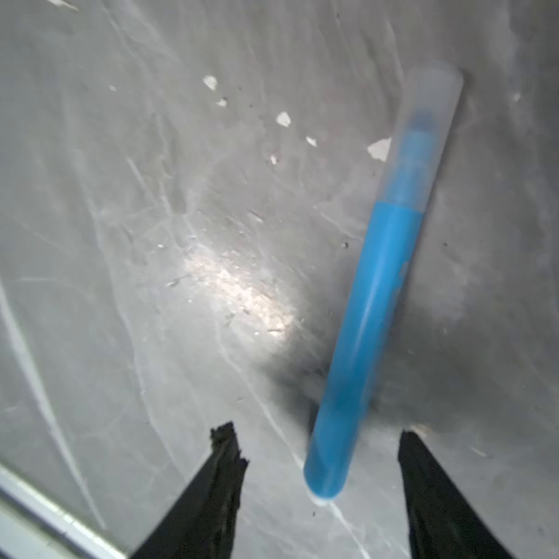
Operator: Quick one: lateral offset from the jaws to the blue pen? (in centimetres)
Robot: 1.7 centimeters to the right
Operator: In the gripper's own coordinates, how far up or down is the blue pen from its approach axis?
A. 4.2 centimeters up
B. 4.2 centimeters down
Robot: A.
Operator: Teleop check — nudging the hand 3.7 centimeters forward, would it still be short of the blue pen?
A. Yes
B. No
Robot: B.
